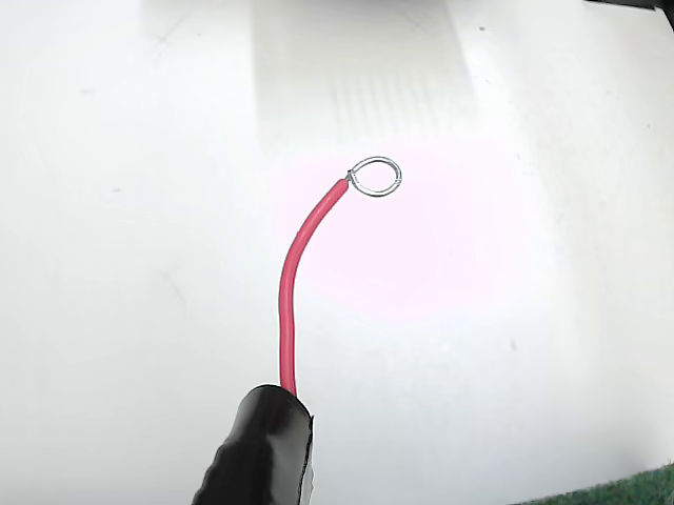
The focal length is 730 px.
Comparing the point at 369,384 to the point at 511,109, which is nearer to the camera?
the point at 369,384

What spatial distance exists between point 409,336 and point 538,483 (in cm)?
6.8

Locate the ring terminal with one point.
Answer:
(376,176)

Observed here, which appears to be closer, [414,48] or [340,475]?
[340,475]

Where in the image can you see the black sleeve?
(261, 450)

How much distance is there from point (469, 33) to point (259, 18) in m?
0.094

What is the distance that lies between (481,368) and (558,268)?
0.049 meters

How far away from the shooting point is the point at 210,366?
238 mm

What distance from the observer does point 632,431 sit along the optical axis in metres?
0.231

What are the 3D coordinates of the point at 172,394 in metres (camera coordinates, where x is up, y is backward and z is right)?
(-0.047, -0.234, -0.062)

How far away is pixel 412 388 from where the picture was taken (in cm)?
23.7

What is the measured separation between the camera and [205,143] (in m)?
0.277

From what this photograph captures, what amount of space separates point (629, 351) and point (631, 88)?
0.125m

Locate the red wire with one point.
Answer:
(291, 284)

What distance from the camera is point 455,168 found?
274 mm

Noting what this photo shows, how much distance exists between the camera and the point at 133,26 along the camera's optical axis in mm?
305

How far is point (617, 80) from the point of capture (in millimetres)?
298

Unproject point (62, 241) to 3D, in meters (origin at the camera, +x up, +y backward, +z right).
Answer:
(0.005, -0.257, -0.112)

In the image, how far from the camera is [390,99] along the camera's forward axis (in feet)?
0.945
